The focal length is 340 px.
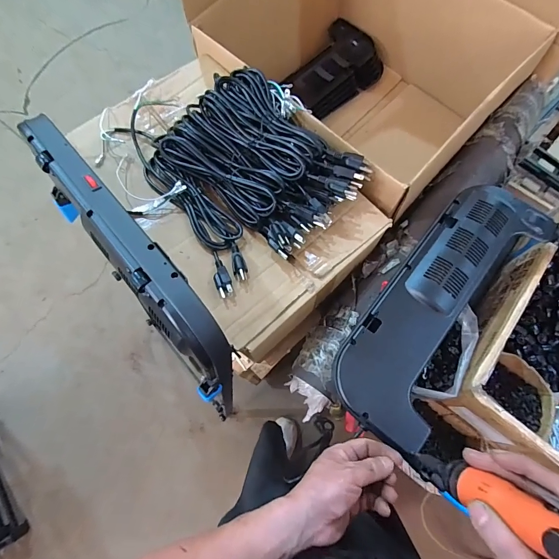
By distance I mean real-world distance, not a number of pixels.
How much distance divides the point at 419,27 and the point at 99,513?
6.369ft

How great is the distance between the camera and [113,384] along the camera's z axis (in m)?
1.423

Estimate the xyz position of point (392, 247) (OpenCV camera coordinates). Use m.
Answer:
(0.207, -0.059, 0.621)

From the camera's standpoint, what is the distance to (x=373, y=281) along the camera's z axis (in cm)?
61.5

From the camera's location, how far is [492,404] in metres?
0.553

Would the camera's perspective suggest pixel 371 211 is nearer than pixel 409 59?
Yes

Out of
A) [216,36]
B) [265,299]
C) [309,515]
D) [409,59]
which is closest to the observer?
[309,515]

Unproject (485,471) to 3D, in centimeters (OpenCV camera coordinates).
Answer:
(20.0, 18.5, 33.1)

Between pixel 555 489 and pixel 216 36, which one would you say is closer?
pixel 555 489

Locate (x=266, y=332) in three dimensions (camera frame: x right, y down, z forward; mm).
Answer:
(-20, 83, 535)

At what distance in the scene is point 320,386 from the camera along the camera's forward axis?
559mm

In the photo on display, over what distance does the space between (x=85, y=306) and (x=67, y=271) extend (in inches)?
8.00

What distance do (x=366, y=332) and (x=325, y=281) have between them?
0.344 ft

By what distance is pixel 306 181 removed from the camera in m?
0.584

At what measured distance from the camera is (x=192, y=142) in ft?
1.970

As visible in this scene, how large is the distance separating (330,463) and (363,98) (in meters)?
0.963

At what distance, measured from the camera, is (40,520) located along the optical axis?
49.45 inches

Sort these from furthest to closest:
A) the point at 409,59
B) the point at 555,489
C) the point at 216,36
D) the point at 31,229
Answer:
the point at 31,229, the point at 409,59, the point at 216,36, the point at 555,489

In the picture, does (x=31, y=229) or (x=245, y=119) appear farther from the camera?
(x=31, y=229)

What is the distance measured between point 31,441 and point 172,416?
53.1 centimetres

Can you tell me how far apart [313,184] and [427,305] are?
0.902 feet

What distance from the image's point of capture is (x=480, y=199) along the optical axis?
601 mm

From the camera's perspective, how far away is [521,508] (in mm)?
286
